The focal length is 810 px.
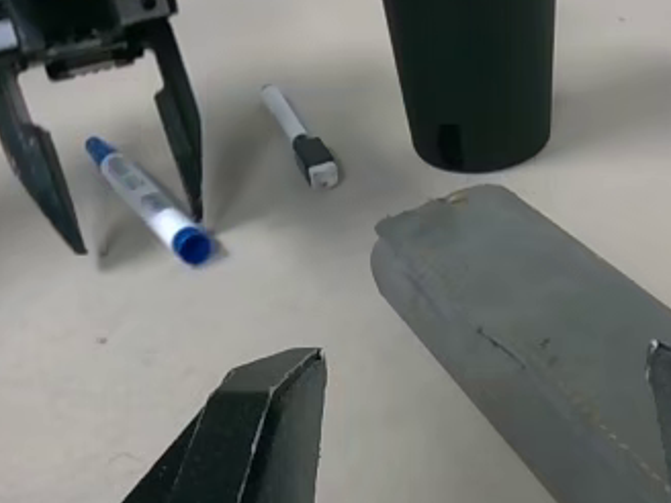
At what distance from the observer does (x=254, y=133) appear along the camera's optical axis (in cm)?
38.3

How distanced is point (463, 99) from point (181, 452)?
24.2 cm

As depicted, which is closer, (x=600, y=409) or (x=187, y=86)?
(x=600, y=409)

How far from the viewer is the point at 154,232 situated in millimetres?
312

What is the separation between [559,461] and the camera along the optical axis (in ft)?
0.575

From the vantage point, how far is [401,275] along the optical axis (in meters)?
0.232

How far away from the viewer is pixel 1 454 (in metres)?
0.244

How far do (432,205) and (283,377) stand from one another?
17.3 centimetres

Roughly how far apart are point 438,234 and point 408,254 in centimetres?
1.3

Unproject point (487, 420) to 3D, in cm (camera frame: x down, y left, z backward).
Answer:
(4.8, -4.3, -22.2)

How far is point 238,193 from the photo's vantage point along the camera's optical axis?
0.344 m

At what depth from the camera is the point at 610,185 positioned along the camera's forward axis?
298mm

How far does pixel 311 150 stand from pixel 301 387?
25.7 centimetres

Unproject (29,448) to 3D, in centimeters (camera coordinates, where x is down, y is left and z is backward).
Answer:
(6.0, 9.2, -24.5)

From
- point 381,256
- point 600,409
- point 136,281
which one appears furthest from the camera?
point 136,281

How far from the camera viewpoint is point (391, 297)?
24.4cm

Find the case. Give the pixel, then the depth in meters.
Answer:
(565, 358), 0.188 meters

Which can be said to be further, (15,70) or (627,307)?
(15,70)
